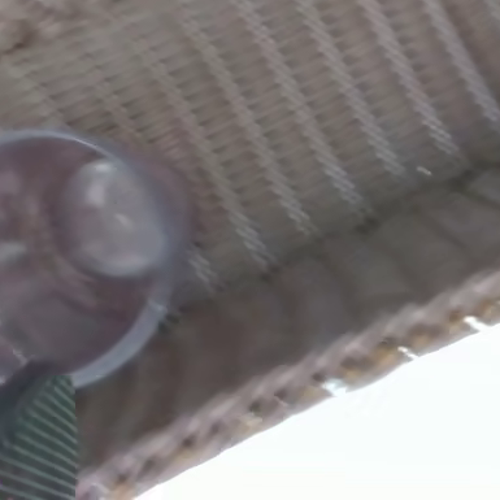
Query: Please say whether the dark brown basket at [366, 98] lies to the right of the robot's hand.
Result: yes
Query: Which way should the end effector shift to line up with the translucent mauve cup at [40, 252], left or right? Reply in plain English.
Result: It's left for the translucent mauve cup at [40, 252].
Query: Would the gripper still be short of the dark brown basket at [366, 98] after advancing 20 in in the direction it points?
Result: no
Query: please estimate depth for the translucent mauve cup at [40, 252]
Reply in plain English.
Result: It's 11.8 in away.
